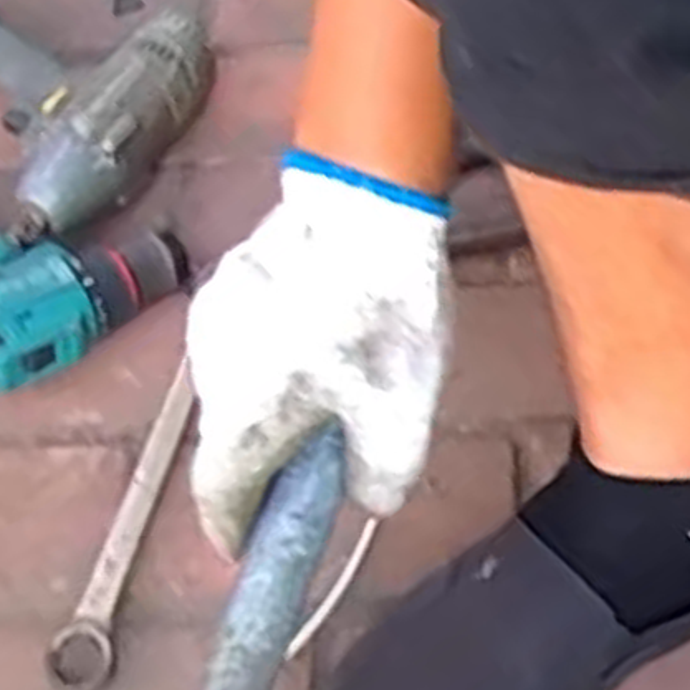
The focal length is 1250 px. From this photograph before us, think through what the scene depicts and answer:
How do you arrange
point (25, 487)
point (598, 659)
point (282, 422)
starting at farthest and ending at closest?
point (25, 487), point (598, 659), point (282, 422)

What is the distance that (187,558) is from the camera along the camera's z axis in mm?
625

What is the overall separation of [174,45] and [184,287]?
0.16 metres

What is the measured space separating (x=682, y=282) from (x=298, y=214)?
0.14 meters

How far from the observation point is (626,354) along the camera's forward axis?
42.7cm

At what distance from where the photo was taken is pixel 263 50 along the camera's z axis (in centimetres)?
84.7

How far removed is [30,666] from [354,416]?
26.6 cm

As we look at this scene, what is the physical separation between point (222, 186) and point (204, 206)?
0.02 metres

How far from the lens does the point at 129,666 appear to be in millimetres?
599

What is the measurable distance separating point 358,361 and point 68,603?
276 millimetres

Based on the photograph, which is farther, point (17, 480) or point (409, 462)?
point (17, 480)

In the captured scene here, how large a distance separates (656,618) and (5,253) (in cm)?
40.0

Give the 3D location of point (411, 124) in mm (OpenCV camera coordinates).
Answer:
(23, -77, 430)

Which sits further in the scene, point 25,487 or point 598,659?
point 25,487

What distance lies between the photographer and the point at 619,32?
0.822 ft

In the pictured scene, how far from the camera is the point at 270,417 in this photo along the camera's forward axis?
42.9cm

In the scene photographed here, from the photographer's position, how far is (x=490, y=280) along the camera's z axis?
0.72 metres

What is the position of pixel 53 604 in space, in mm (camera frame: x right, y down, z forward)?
(-144, 128, 625)

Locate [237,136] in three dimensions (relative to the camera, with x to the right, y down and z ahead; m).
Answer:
(-0.070, -0.136, 0.802)

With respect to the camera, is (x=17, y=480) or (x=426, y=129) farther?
(x=17, y=480)

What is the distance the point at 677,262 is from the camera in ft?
1.21

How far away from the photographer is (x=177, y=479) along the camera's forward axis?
648mm

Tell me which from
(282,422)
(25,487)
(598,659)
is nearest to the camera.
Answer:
(282,422)
